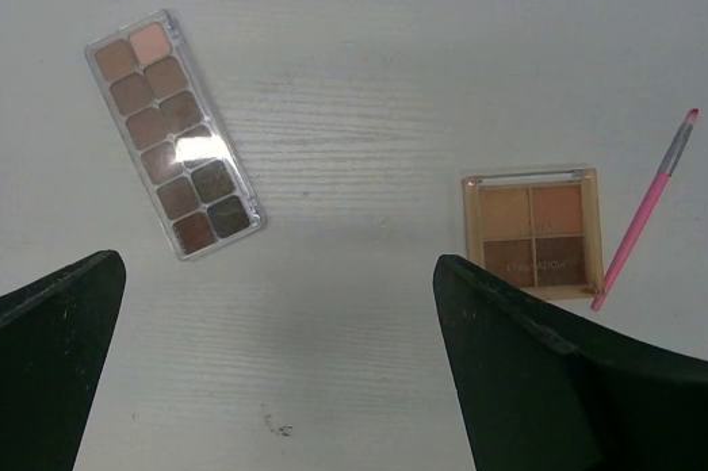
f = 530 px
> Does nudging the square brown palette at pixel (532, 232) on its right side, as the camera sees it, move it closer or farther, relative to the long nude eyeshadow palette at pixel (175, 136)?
closer
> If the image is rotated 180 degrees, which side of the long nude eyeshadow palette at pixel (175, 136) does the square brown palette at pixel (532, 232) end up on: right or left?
left
